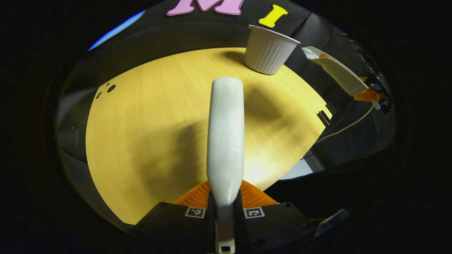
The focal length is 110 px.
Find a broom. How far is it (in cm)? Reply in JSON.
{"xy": [226, 141], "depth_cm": 10.6}
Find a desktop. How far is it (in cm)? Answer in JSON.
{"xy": [148, 141], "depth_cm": 21.8}
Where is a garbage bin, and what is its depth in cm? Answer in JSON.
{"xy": [269, 50], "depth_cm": 29.1}
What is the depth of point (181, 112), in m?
0.265
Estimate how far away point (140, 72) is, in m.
0.323
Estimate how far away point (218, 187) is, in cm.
9.4
